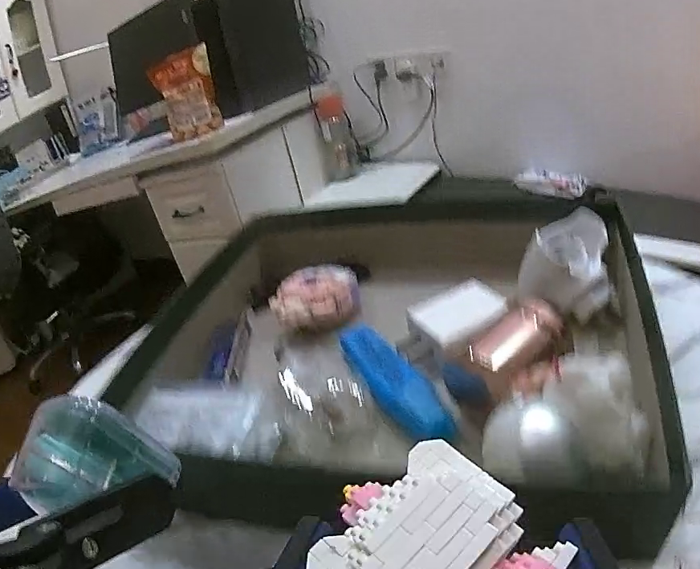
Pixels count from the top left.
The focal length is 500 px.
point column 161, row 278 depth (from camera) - 2330mm
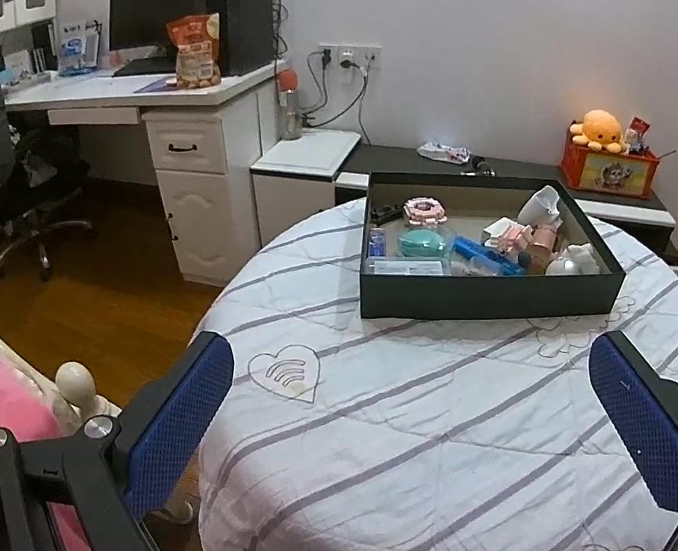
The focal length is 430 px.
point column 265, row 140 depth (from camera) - 1494mm
